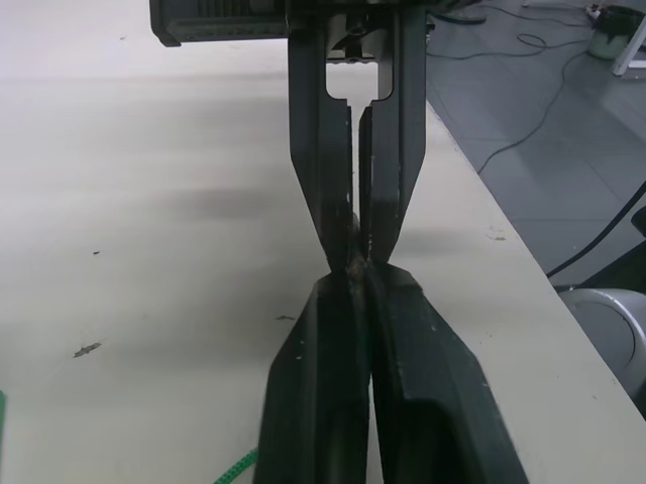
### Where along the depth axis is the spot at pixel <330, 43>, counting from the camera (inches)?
The spot at pixel <330, 43> sits about 4.3 inches away.

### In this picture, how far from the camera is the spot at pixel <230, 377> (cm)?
The camera is 11.9 centimetres from the spot at pixel <230, 377>.

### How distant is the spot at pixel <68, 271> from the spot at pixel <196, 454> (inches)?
Looks like 3.3 inches.

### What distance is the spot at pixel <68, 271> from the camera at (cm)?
Roughly 14.2 centimetres from the viewpoint.

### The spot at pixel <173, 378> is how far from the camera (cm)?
The spot at pixel <173, 378> sits about 11.7 centimetres away.

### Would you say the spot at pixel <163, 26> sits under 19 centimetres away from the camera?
yep

